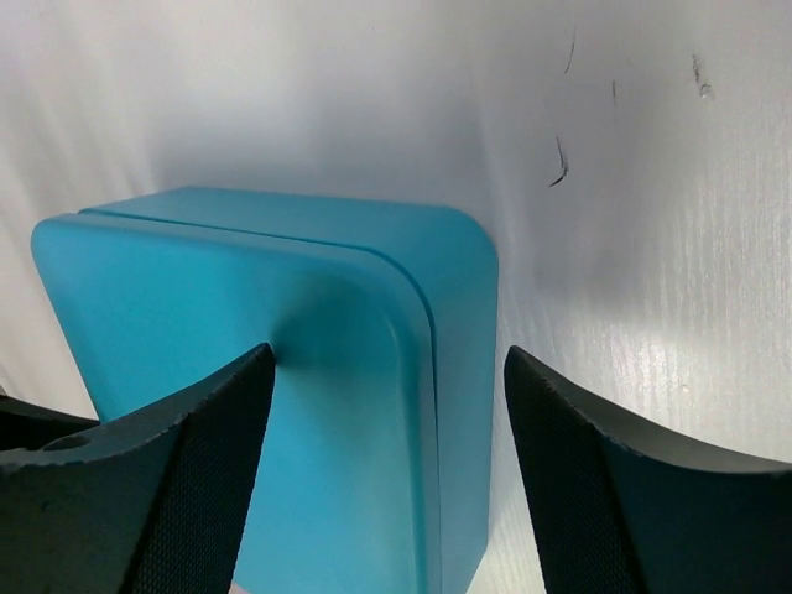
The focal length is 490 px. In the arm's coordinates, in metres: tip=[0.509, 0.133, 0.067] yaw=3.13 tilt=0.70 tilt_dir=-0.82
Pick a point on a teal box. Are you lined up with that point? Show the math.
Teal box: pixel (369, 296)
Spot straight below the gripper: (388, 354)
Gap right in the image ≈ 0.004 m
Gap up in the image ≈ 0.026 m
Image right, in the arm's axes = (cos(yaw), sin(yaw)) = (cos(3.13), sin(3.13)) = (-1.000, 0.012)
Image up, in the arm's axes = (-sin(yaw), cos(yaw)) = (-0.012, -1.000)
Move = gap right · image right + gap up · image up = 0.004 · (-1.000, 0.012) + 0.026 · (-0.012, -1.000) = (-0.004, -0.026) m
New position = tip + move = (0.509, 0.133) + (-0.004, -0.026) = (0.505, 0.107) m
Length of the move = √((-0.004)² + (-0.026)²) = 0.026 m
Lined up (within 0.02 m)? 0.026 ≥ 0.02, so no
